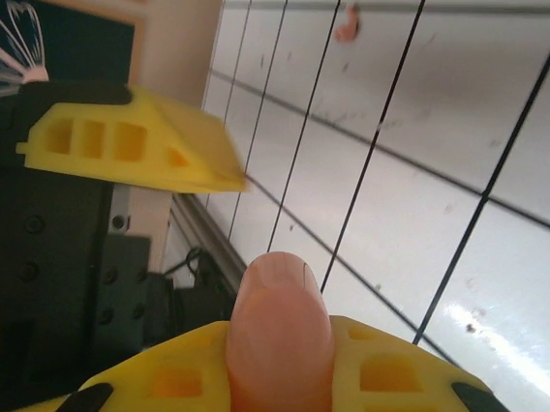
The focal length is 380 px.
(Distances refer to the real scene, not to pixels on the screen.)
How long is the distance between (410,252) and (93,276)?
205 millimetres

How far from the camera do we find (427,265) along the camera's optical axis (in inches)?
9.96

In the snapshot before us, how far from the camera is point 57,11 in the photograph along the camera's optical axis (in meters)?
0.558

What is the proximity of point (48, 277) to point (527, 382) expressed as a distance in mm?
229

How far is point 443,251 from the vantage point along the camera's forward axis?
9.56 inches

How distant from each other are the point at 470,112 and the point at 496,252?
85 mm

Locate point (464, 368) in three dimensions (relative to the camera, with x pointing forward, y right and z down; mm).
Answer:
(228, 112, 97)

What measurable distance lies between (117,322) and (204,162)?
0.083 metres

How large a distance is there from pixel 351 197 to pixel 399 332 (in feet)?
0.360

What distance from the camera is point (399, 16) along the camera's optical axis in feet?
0.925

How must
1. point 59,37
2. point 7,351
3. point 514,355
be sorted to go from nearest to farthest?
1. point 7,351
2. point 514,355
3. point 59,37

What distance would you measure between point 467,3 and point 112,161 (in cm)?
24.0

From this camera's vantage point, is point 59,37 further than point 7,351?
Yes

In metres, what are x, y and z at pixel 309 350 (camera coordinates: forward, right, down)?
(0.069, 0.006, 0.026)

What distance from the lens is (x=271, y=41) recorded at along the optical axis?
446 millimetres

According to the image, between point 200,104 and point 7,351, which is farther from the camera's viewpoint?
point 200,104

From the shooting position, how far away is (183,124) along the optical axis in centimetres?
10.4

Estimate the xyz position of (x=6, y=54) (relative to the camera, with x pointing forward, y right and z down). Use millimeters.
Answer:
(551, -396, -224)

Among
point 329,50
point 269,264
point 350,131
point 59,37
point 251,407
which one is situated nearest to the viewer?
point 251,407

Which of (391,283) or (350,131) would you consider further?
(350,131)

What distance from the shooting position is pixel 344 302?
1.053 feet

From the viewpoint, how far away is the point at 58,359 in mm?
134

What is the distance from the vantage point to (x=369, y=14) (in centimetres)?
30.9
